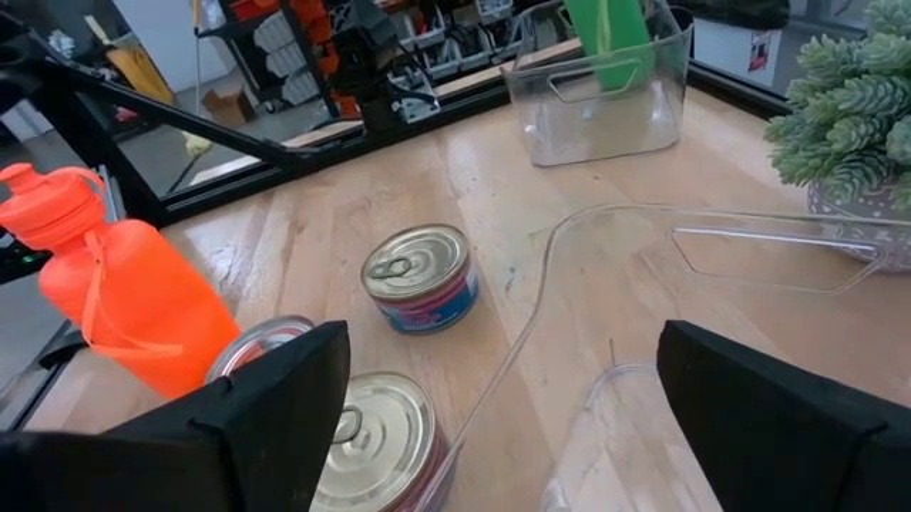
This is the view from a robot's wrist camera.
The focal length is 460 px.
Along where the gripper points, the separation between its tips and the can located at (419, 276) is 0.206 m.
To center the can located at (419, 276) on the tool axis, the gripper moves 0.038 m left and 0.070 m down.
